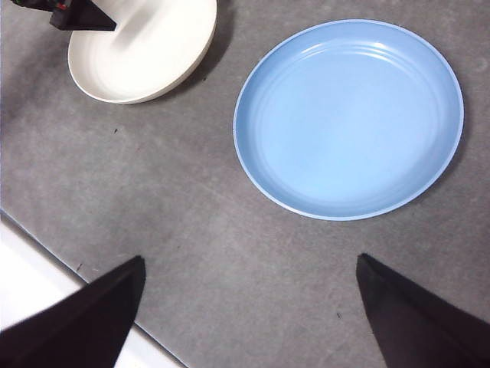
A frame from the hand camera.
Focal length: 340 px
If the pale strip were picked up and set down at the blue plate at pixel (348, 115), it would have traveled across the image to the right.
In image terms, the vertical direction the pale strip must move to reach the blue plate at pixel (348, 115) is up.
